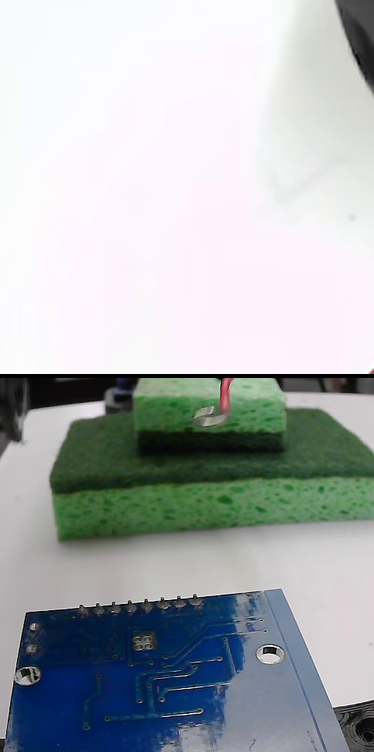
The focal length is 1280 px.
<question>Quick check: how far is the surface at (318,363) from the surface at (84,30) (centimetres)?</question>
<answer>11.8 cm</answer>
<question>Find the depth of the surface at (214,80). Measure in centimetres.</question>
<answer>32.9 cm</answer>
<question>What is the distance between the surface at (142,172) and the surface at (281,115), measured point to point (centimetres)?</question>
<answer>3.8 cm</answer>
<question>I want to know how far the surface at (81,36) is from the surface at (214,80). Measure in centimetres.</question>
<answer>4.4 cm</answer>
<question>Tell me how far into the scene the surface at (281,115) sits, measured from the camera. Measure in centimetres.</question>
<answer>31.9 cm</answer>
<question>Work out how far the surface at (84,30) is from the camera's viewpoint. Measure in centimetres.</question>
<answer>34.9 cm</answer>
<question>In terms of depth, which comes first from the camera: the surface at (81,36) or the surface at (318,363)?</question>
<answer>The surface at (318,363)</answer>
